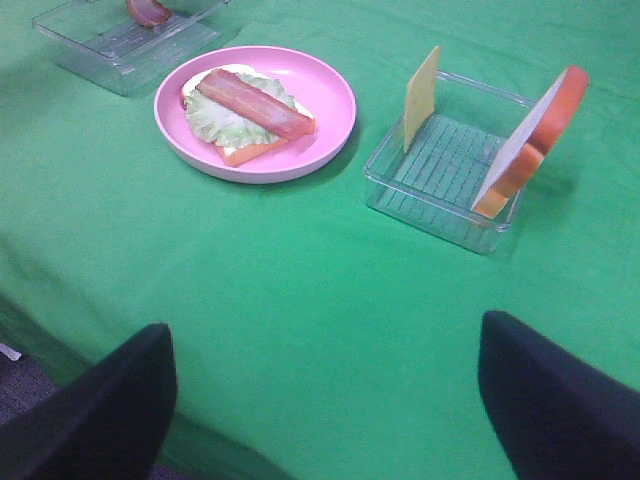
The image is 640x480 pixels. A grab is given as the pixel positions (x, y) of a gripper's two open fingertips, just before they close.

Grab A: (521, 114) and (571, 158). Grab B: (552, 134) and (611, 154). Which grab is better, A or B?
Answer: A

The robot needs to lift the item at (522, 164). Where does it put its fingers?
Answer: [[519, 123], [576, 141]]

